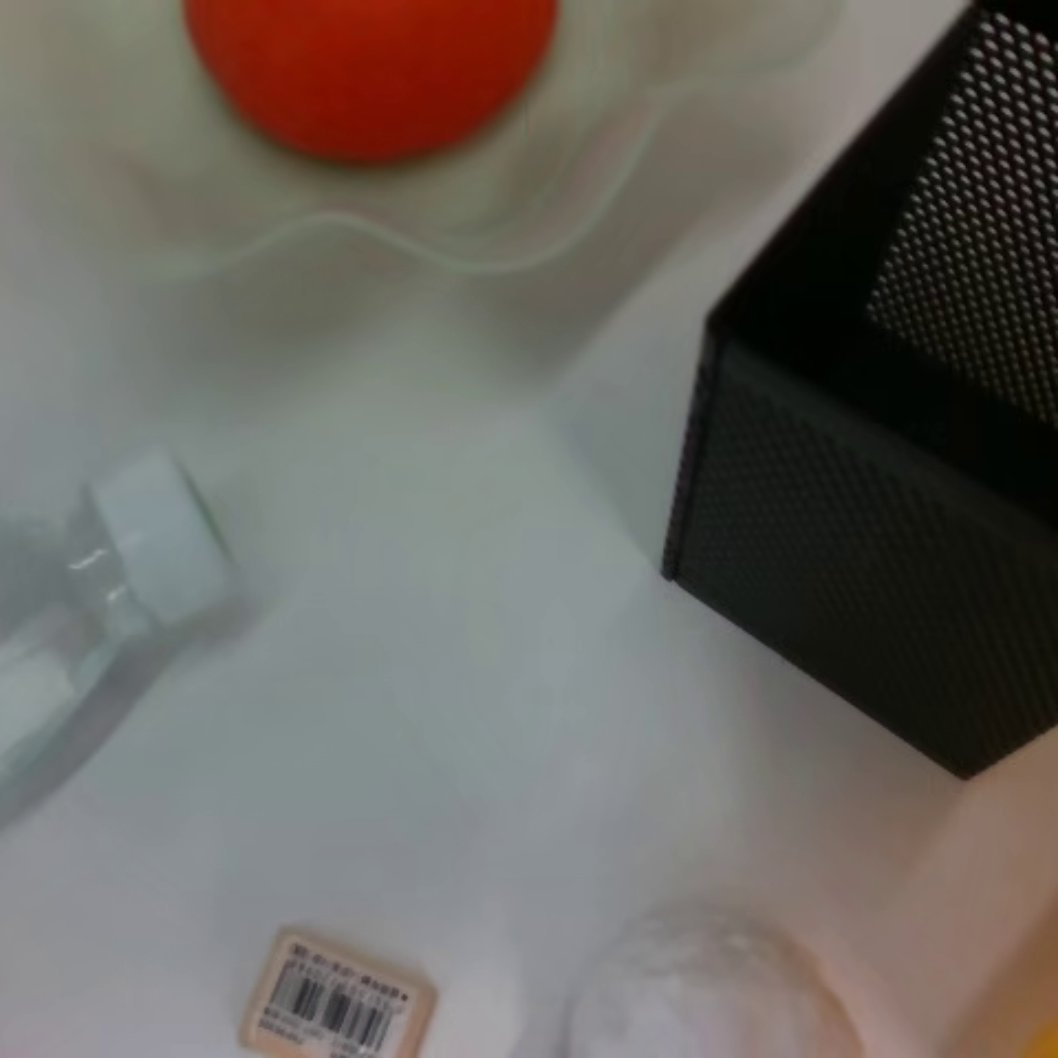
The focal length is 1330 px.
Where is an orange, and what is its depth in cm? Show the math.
Position in the image: (369, 69)
Edge pixels: (217, 83), (523, 83)
Size in the image = 523 - 217 = 306 px
Actual size ~ 7.0 cm
Depth = focal length * actual size / size in the image = 1330 * 7.0 / 306 = 30.4 cm
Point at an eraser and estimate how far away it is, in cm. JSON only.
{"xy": [333, 997], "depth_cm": 24.6}
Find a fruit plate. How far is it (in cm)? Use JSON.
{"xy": [115, 177], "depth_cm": 33.2}
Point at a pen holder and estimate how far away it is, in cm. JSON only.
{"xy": [911, 505], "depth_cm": 18.0}
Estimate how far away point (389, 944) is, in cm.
25.8
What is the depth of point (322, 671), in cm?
27.9
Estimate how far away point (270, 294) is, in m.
0.314
